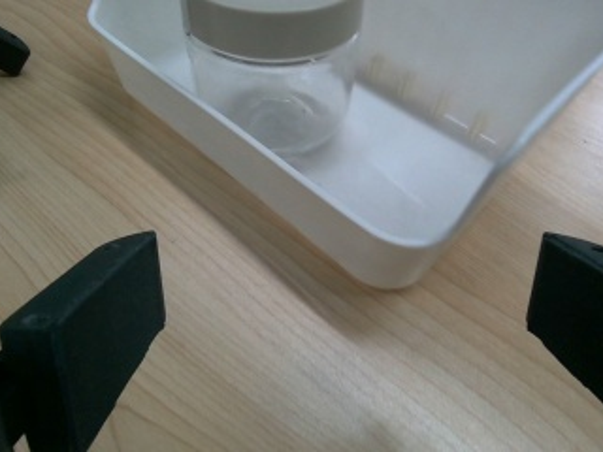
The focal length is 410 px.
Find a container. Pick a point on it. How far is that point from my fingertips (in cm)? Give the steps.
Where the fingertips would meet: pixel (340, 249), depth ≈ 11.2 cm
Container: pixel (272, 48), depth ≈ 15.5 cm
Ahead = object depth − fingertip depth = 15.5 − 11.2 = 4.3 cm
Right of the fingertips ≈ -2.3 cm
Down from the fingertips ≈ -7.4 cm
Total distance = √(ahead² + right² + down²) = √(4.3² + (-2.3)² + (-7.4)²) = 8.9 cm
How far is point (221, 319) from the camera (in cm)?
17.3
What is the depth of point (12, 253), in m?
0.19
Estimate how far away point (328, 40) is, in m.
0.16
